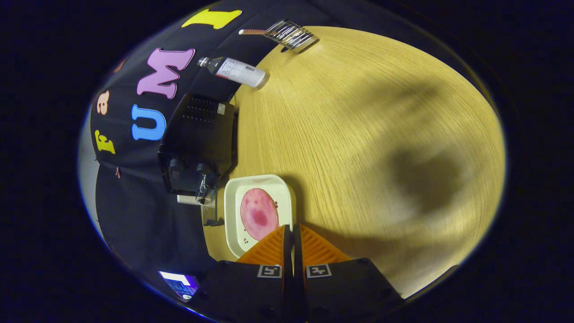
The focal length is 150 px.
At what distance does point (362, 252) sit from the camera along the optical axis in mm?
105

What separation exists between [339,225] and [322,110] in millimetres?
148

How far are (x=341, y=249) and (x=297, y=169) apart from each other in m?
0.12

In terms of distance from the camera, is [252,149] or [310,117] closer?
[310,117]

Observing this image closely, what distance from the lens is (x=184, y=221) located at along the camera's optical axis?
0.74 m

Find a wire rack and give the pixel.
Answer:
(291,34)

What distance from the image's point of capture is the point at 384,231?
95 millimetres

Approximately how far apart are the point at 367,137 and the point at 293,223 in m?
0.12

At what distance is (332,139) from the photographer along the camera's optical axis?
0.15 metres

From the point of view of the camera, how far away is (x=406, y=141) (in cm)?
9.0

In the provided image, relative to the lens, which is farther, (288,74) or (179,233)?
(179,233)

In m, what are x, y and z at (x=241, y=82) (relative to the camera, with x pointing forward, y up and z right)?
(0.291, 0.240, -0.123)

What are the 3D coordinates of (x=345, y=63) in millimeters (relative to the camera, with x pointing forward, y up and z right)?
(136, 159, 72)

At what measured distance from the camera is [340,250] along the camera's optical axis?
12.3 centimetres

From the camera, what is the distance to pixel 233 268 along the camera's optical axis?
0.06 m

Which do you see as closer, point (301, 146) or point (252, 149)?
point (301, 146)

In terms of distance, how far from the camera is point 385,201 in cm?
10.0

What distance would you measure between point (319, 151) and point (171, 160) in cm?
29.1
